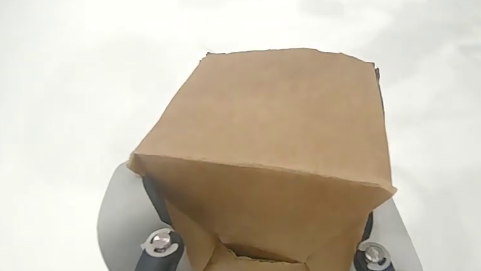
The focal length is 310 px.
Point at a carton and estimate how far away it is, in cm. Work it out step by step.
Pixel: (270, 144)
Edge pixels: (129, 158), (395, 193)
Size in pixels = √((395 - 129)² + (193 - 158)²) = 268 px
True size ≈ 7.9 cm
Distance = focal length · true size / size in pixels = 310 · 7.9 / 268 = 9.1 cm
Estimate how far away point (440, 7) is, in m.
0.33
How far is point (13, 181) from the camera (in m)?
0.20
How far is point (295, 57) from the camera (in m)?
0.13
